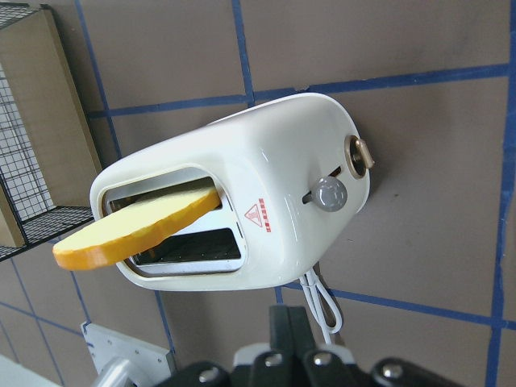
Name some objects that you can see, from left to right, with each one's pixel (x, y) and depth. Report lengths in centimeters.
1. black wire basket: [39, 221], 60.3 cm
2. yellow bread slice: [140, 226], 24.0 cm
3. white toaster: [288, 174], 25.0 cm

